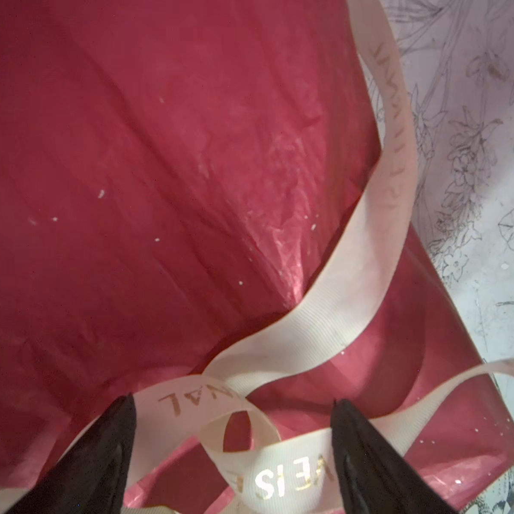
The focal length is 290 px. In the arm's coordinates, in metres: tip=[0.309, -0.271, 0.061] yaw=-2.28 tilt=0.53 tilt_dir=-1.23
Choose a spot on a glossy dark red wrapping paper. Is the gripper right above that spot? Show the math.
Glossy dark red wrapping paper: pixel (103, 178)
Spot straight below the gripper: (213, 386)
Error right in the picture: about -0.038 m
Error up in the picture: about 0.072 m
Picture right, in the arm's axes = (cos(yaw), sin(yaw)) = (cos(-2.28), sin(-2.28)) = (-0.651, -0.759)
Picture up, in the arm's axes = (-sin(yaw), cos(yaw)) = (0.759, -0.651)
Move = error right * picture right + error up * picture up = -0.038 * (-0.651, -0.759) + 0.072 * (0.759, -0.651) = (0.079, -0.018) m
Goal = tip + move = (0.309, -0.271) + (0.079, -0.018) = (0.388, -0.289) m
Distance to move = sqrt(0.079^2 + (-0.018)^2) = 0.081 m
Lined up (within 0.02 m)? 0.081 >= 0.02, so no
